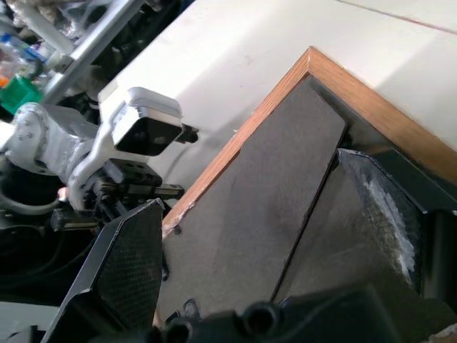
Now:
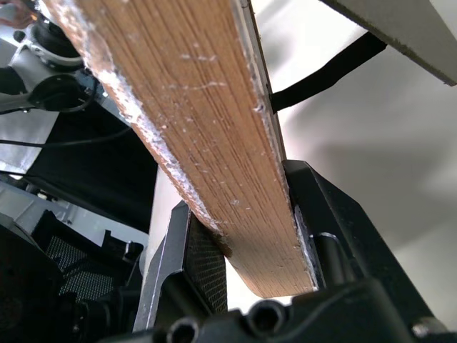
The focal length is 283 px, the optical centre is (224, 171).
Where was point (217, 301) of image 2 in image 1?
on the gripper
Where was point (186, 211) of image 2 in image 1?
on the gripper
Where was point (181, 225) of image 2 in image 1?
on the gripper
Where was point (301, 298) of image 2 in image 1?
on the gripper
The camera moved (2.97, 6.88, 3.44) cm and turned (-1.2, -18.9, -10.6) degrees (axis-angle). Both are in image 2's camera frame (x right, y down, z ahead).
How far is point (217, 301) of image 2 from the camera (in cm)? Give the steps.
Match in image 1: it moves with the camera, so can't triangulate
Depth: about 7.2 cm
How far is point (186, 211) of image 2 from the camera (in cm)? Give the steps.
Match in image 1: it moves with the camera, so can't triangulate
Depth: about 7.8 cm
